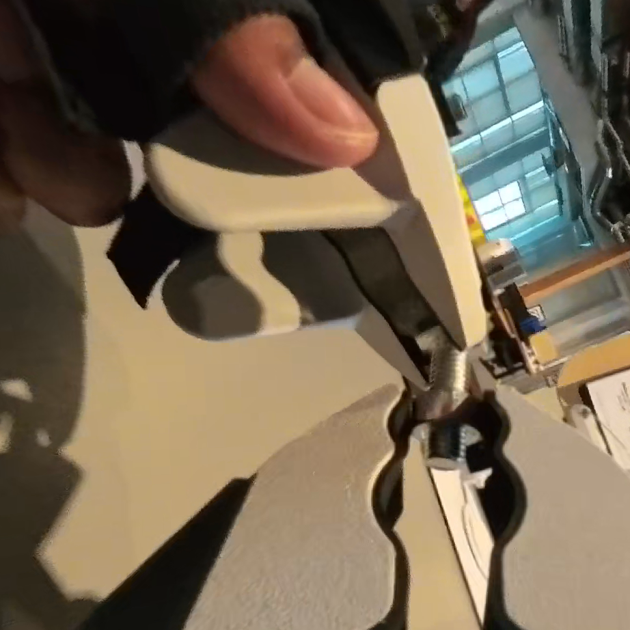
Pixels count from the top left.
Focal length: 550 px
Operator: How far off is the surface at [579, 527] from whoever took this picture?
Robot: approximately 72 millimeters
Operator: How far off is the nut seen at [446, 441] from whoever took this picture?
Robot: approximately 116 millimeters
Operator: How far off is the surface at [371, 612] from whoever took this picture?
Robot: approximately 65 millimeters
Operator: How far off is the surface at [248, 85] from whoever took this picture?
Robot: approximately 109 millimeters
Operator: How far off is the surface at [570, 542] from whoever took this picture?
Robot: approximately 69 millimeters
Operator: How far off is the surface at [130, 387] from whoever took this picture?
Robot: approximately 220 millimeters
